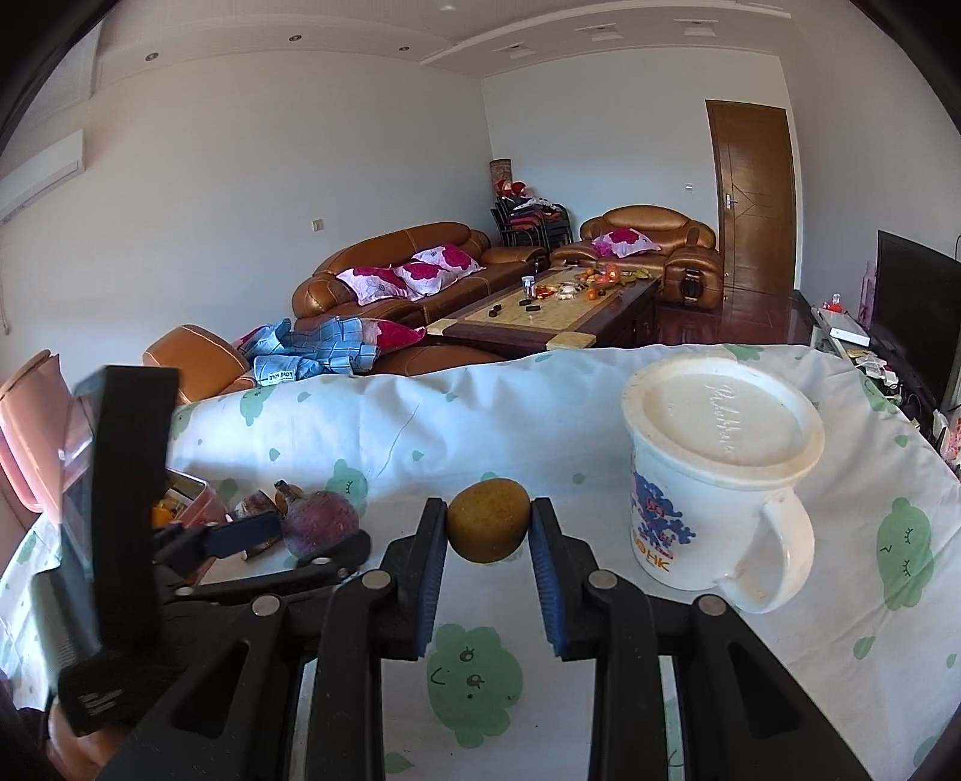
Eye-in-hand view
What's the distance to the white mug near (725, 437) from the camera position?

About 13.1 centimeters

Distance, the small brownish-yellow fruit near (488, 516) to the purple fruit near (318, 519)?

About 13.7 centimeters

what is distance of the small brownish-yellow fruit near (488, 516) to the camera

About 10.9 centimeters

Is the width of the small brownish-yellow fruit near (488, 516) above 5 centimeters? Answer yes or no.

No

